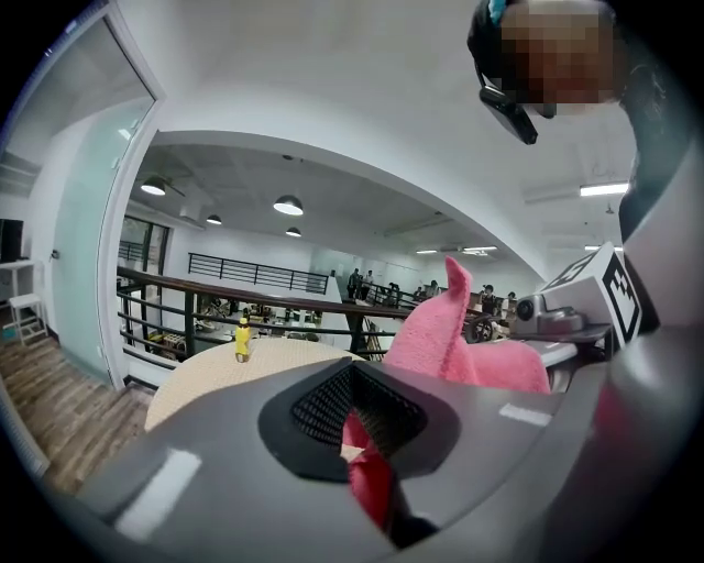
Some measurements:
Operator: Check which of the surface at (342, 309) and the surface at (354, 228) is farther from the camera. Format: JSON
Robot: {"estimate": "surface at (354, 228)"}
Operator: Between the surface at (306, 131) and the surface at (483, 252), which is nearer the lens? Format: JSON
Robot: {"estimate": "surface at (306, 131)"}
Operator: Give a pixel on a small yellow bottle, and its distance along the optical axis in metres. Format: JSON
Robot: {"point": [242, 339], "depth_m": 0.69}
